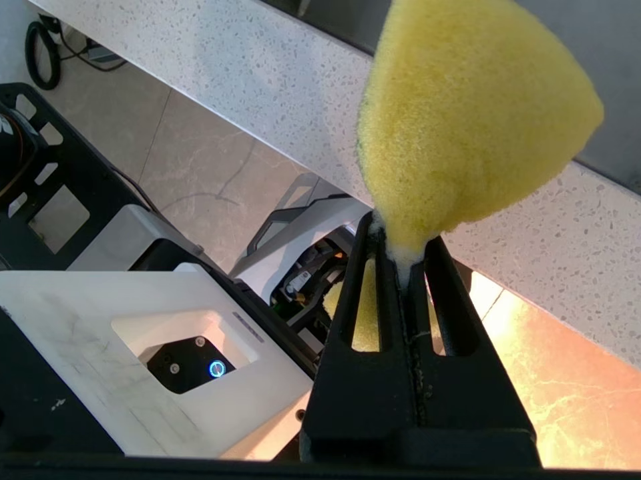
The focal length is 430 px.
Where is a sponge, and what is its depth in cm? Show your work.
Location: (482, 111)
Edges: (359, 158), (557, 40)
Apparent span = √((557 − 359)² + (158 − 40)²) = 230 px
Physical span ≈ 5.2 cm
Depth = focal length × physical span ÷ apparent span = 430 × 5.2 ÷ 230 = 9.7 cm
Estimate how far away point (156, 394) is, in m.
0.22
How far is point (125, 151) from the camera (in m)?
1.55
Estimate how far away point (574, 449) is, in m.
1.12
